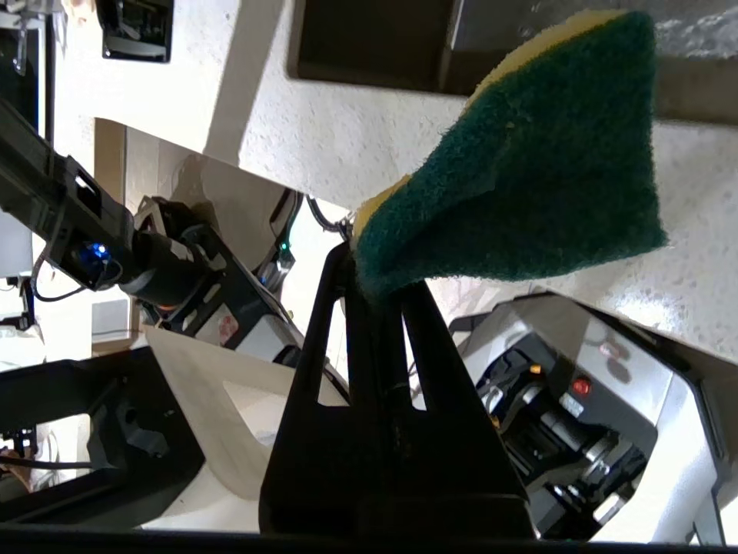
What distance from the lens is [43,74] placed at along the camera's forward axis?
1.13m

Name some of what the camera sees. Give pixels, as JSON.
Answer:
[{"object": "sponge", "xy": [520, 168]}]

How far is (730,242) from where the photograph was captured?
0.786 feet

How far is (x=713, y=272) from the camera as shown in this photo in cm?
24.5

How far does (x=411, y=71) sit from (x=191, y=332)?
0.42 meters

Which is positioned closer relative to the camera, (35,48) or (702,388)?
(702,388)

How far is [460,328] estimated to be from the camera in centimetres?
114.9

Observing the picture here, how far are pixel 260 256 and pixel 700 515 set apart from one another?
166.7 centimetres

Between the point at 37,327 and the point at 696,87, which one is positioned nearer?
the point at 696,87

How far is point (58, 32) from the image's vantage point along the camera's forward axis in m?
1.09

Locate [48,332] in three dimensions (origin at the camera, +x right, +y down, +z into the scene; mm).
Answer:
(-1048, 182, 1517)

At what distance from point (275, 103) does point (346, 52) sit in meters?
0.10

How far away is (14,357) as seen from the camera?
4.875ft

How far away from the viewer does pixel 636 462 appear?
96.8 cm

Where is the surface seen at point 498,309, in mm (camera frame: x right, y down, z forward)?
(265, 68, 1063)

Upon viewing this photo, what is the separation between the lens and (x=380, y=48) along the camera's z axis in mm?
548

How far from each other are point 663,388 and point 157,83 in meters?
0.91

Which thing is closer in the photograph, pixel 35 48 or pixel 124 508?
pixel 124 508
